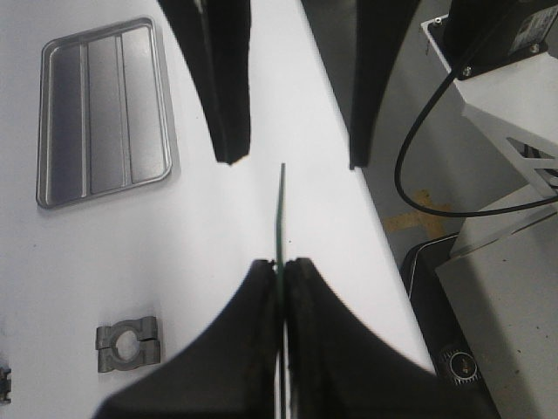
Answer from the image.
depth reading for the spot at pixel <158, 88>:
49 centimetres
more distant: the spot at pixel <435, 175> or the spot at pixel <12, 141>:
the spot at pixel <435, 175>
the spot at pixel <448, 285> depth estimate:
86 centimetres
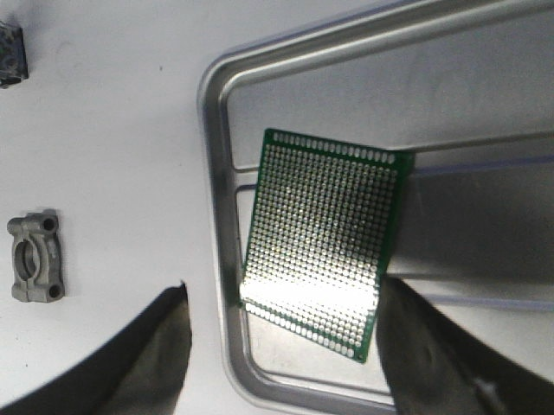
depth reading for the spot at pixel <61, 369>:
27 centimetres
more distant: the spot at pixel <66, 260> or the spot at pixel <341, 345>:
the spot at pixel <66, 260>
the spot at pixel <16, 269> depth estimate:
27 centimetres
